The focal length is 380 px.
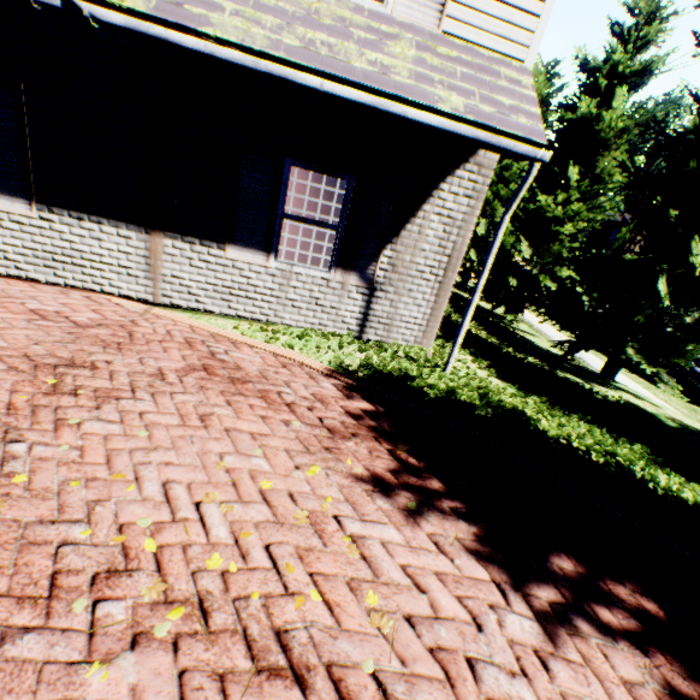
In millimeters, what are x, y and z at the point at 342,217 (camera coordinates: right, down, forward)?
(-112, -2055, 6063)

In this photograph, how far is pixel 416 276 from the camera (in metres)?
6.58

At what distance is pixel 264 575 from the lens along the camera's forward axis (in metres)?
2.44

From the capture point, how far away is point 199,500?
2896 mm

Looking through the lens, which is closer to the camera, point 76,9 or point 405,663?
point 405,663

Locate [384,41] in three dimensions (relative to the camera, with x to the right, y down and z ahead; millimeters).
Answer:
(425, -3736, 4781)

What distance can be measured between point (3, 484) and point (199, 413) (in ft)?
4.95

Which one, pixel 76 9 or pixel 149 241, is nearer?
pixel 76 9

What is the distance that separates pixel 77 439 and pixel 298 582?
2.25 meters

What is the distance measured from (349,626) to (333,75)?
5.02 m

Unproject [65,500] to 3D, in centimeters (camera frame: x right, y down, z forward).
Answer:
(-197, 105, 270)

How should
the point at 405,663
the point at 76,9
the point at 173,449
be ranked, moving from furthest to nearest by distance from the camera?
the point at 76,9 > the point at 173,449 > the point at 405,663

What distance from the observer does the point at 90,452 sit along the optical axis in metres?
3.16

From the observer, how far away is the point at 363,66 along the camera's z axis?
14.6 ft

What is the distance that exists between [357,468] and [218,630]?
1.73 meters

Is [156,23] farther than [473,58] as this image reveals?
No

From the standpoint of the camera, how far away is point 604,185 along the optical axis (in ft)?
43.3

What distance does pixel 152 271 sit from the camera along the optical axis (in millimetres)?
6153

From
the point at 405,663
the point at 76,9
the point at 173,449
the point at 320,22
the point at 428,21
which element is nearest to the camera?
the point at 405,663

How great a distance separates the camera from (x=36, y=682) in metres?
1.77

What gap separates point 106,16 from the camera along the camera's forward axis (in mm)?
3760

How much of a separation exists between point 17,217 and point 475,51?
6.78 metres

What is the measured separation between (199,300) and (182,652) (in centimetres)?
528
